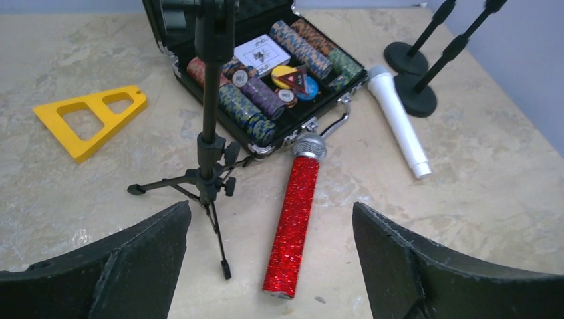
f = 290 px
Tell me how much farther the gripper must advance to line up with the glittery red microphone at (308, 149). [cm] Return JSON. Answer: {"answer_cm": 20}
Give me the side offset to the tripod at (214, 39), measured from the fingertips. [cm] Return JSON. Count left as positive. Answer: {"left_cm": 3}
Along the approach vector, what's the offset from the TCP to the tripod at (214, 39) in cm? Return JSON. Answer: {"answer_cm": 6}
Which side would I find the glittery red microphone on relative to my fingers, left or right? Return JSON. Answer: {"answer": "right"}
